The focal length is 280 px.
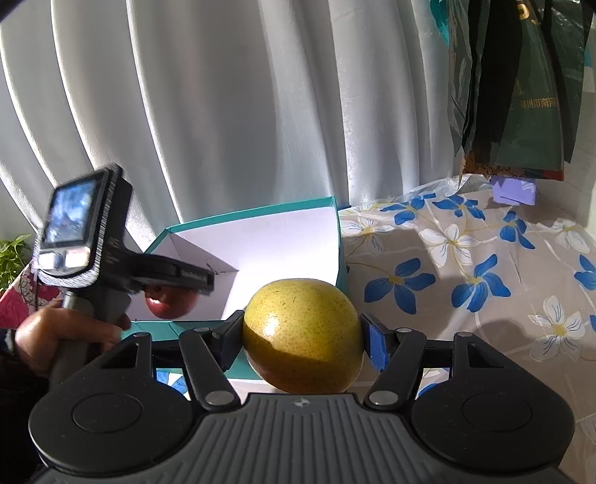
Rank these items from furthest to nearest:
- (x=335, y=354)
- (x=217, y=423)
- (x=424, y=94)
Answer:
1. (x=424, y=94)
2. (x=335, y=354)
3. (x=217, y=423)

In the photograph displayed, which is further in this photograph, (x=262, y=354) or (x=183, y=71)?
(x=183, y=71)

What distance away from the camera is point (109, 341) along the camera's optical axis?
15.4 cm

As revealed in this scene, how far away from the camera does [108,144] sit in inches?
15.48

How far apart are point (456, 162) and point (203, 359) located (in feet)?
2.057

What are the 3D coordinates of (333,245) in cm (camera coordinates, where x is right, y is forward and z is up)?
(4.8, 41.4, 0.8)

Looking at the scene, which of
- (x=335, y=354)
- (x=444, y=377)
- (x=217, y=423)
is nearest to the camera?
(x=217, y=423)

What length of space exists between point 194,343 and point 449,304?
0.314 m

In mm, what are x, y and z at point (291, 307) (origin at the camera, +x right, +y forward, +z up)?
(-4, 109, -23)

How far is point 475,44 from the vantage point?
19.0cm

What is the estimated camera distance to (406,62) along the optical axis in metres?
0.381

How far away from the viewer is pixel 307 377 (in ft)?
0.336

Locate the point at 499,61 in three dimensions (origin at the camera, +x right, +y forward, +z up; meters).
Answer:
(0.233, 0.205, 0.223)

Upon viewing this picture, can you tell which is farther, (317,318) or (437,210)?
(437,210)

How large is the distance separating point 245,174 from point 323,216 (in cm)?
20.4

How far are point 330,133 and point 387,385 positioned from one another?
0.485 metres

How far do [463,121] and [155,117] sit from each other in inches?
18.29

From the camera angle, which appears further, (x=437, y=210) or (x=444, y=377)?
(x=437, y=210)

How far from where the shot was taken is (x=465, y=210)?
45.9 centimetres

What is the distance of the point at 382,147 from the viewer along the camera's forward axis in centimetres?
48.5

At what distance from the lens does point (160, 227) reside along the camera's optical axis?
51.9 cm

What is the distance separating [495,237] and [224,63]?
0.532 meters

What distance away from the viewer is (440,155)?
1.656 ft
